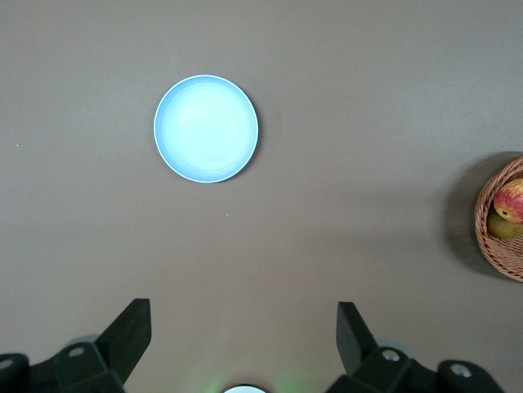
Teleop here, how wide is the blue plate @ (206,122) so I can set the jaws? Tell me briefly. 7.7 inches, roughly.
Quick one: the apple @ (509,196) or the brown wicker basket @ (503,254), which is farther out from the camera? Tell me briefly. The brown wicker basket is the more distant one.
